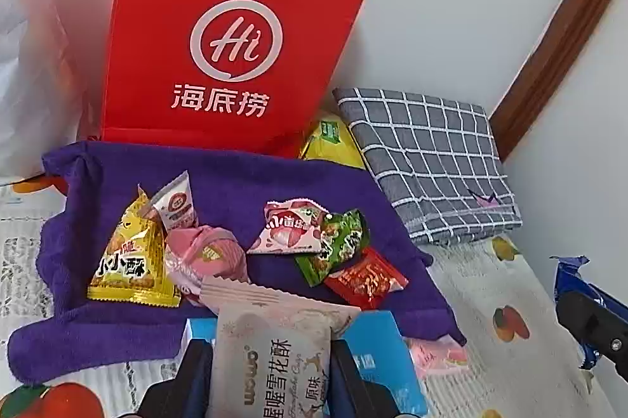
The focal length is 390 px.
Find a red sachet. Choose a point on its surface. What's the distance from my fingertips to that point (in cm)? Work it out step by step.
Where the fingertips would meet: pixel (265, 352), depth ≈ 13.1 cm
Red sachet: pixel (366, 281), depth ≈ 35.2 cm
Ahead = object depth − fingertip depth = 35.2 − 13.1 = 22.1 cm
Right of the fingertips ≈ 9.2 cm
Down from the fingertips ≈ -0.7 cm
Distance = √(ahead² + right² + down²) = √(22.1² + 9.2² + (-0.7)²) = 23.9 cm
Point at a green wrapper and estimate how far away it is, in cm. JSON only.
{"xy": [337, 246], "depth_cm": 35.9}
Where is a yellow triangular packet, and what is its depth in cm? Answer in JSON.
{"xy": [130, 265], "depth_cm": 27.4}
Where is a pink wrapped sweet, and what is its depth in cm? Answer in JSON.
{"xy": [206, 255], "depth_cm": 25.4}
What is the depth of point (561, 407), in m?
0.343
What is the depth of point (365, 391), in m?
0.087
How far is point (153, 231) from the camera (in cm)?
27.6
